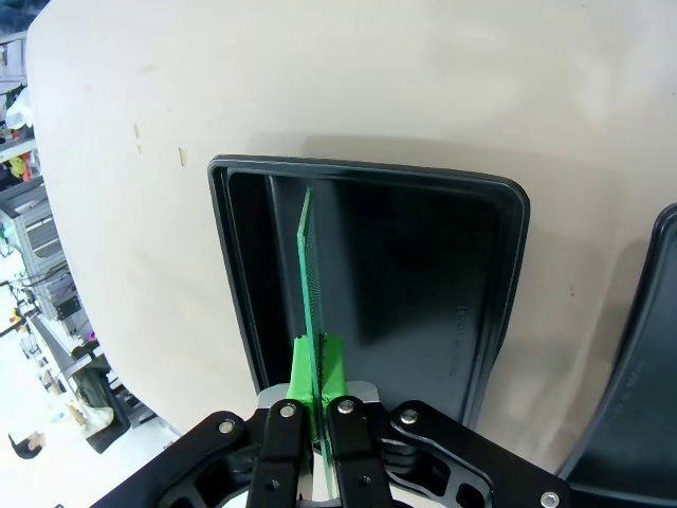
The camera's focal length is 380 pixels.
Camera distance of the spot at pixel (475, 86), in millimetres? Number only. 124
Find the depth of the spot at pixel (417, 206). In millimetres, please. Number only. 156
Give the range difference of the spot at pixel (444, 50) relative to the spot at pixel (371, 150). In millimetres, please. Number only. -34
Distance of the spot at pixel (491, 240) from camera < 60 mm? No
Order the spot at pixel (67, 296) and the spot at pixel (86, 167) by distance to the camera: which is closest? spot at pixel (86, 167)
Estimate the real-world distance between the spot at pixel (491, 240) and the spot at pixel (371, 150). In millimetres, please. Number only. 62
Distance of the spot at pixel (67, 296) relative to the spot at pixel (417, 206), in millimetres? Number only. 2194
